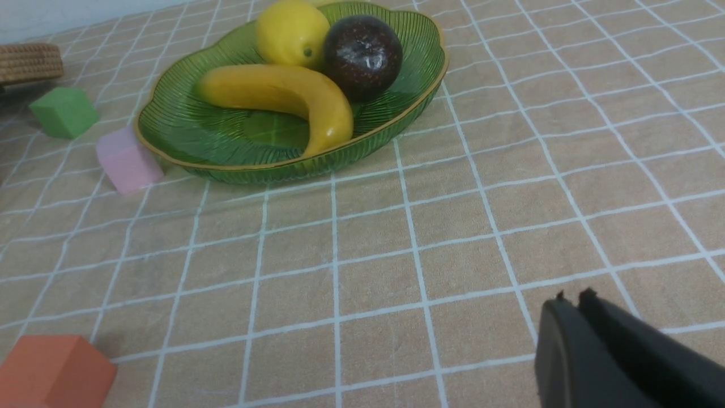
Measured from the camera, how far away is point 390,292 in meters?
0.284

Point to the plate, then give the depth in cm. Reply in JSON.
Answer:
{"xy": [351, 155], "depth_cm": 34.6}

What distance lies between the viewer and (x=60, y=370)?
0.242 meters

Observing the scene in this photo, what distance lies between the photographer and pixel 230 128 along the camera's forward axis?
17.57 inches

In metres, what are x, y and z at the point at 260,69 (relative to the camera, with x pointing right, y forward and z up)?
(-0.091, 0.416, 0.116)

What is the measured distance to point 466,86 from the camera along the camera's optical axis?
0.425m

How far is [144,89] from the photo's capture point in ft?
1.767

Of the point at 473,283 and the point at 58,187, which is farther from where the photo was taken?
the point at 58,187

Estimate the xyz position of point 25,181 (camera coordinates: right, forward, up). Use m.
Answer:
(-0.303, 0.449, 0.028)

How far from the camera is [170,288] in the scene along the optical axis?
319 millimetres

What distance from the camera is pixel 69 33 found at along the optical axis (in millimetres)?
730

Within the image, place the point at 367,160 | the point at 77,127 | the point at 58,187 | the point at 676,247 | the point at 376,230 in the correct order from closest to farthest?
1. the point at 676,247
2. the point at 376,230
3. the point at 367,160
4. the point at 58,187
5. the point at 77,127

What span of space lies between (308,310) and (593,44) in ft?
1.083

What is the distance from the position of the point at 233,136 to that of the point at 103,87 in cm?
23.0

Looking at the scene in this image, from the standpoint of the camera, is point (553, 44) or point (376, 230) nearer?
point (376, 230)

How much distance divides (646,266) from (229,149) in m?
0.313

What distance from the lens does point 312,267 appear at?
12.17 inches

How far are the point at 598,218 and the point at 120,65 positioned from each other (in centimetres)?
55.2
